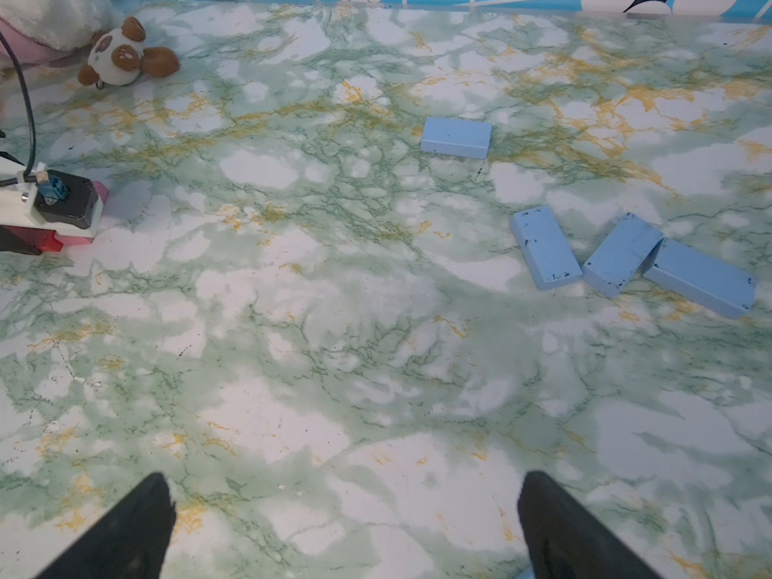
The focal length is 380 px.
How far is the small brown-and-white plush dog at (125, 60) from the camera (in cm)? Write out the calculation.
Physical span ~ 6.0 cm
Endpoints: (120, 28), (130, 82)
Span in pixels = sqrt((130 - 120)**2 + (82 - 28)**2) = 55 px
Distance from the camera = focal length * physical span / span in pixels = 380 * 6.0 / 55 = 41.5 cm
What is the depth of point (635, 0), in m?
0.425
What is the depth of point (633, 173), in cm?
32.7
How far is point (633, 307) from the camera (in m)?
0.280
